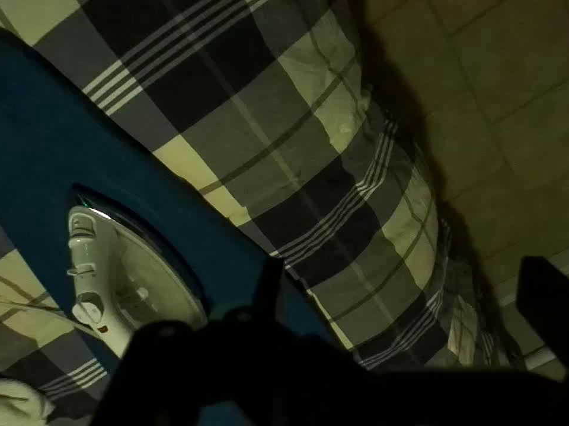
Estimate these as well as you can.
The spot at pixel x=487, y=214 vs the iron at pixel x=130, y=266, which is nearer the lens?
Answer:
iron at pixel x=130, y=266
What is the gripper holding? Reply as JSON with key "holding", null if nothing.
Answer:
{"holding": null}
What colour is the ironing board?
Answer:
The ironing board is blue.
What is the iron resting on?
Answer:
on the ironing board
